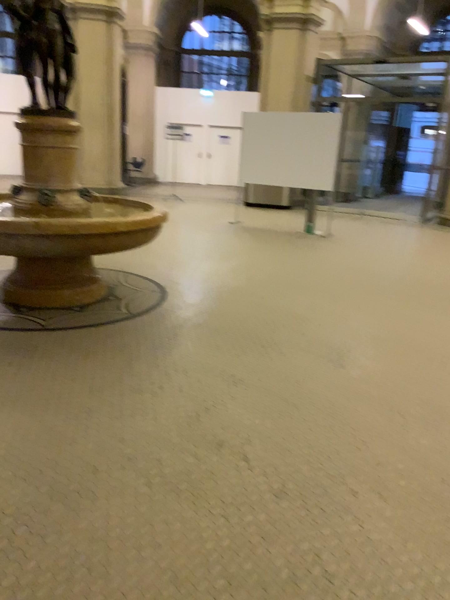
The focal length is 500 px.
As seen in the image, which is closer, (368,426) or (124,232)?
(368,426)

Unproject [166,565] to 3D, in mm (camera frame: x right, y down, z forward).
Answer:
(-193, 909, 1670)

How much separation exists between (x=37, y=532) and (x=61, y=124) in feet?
10.5

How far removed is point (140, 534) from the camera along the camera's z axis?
5.89ft

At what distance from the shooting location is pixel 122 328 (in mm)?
3801

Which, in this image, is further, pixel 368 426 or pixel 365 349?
pixel 365 349

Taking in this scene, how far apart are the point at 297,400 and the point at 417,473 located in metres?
0.77

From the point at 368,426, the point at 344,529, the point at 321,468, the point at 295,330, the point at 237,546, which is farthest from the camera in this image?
the point at 295,330

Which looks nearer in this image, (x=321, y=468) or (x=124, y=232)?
(x=321, y=468)

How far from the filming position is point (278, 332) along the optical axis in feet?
12.6

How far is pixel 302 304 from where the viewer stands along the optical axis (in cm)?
457

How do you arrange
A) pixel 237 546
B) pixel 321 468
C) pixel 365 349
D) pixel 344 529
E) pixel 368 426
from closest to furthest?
pixel 237 546 → pixel 344 529 → pixel 321 468 → pixel 368 426 → pixel 365 349

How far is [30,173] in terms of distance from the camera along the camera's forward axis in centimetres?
398

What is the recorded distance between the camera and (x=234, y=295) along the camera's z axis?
4.70 metres

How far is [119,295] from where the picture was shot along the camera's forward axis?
14.7 feet

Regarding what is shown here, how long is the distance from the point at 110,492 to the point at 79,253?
214 cm

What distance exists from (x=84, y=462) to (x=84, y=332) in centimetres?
161

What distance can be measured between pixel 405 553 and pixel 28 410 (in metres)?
1.86

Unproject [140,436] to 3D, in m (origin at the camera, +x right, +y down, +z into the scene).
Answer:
(-0.40, 0.68, 2.39)

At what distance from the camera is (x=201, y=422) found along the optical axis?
2.55 m

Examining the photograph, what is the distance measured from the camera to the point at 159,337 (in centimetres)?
365

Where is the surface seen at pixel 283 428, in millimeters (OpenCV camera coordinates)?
(302, 688, 2531)

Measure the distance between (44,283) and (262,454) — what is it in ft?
8.56
